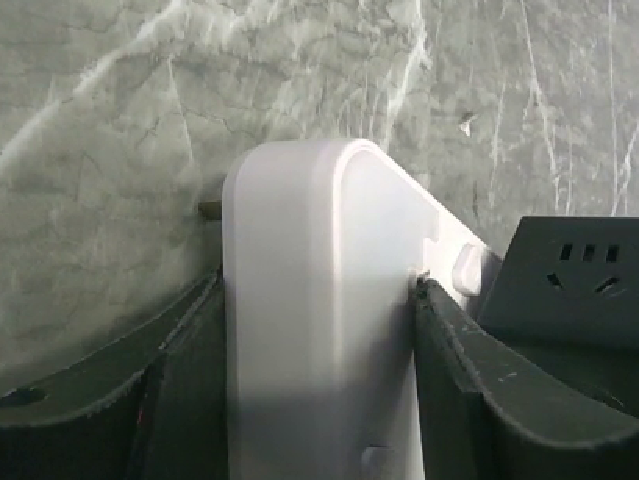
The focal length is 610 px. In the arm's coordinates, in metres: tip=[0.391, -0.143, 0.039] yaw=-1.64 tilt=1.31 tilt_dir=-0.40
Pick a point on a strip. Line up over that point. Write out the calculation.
Strip: pixel (316, 338)
Where the gripper would land: (328, 289)
Gap right in the image ≈ -0.020 m
Gap up in the image ≈ -0.013 m
Image right, in the arm's axes = (cos(yaw), sin(yaw)) = (cos(-1.64), sin(-1.64)) = (-0.069, -0.998)
Image up, in the arm's axes = (-sin(yaw), cos(yaw)) = (0.998, -0.069)
Move = gap right · image right + gap up · image up = -0.020 · (-0.069, -0.998) + (-0.013) · (0.998, -0.069) = (-0.012, 0.021) m
Target = tip + move = (0.391, -0.143) + (-0.012, 0.021) = (0.379, -0.122) m
Length of the move = √((-0.012)² + 0.021²) = 0.024 m
Lined up before the move (within 0.02 m)? 0.024 ≥ 0.02, so no
